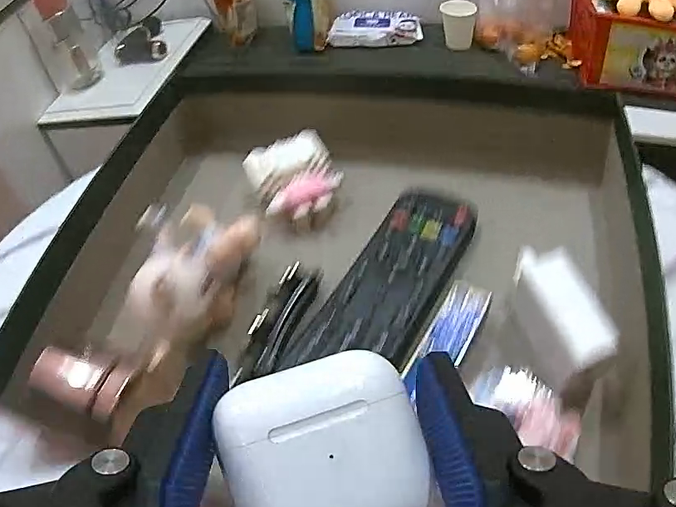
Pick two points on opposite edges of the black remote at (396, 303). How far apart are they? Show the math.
Actual size ≈ 4.5 cm
Edges: (349, 268), (424, 324)
Size in the image = √((424 − 349)² + (324 − 268)²) = 94 px
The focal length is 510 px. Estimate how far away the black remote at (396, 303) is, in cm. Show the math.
Distance = focal length × actual size / size in the image = 510 × 4.5 / 94 = 24.4 cm
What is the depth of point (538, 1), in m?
0.871
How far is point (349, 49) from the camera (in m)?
1.014
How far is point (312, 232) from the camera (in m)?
0.285
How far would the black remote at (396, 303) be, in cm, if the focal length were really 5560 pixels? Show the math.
Distance = focal length × actual size / size in the image = 5560 × 4.5 / 94 = 266.2 cm
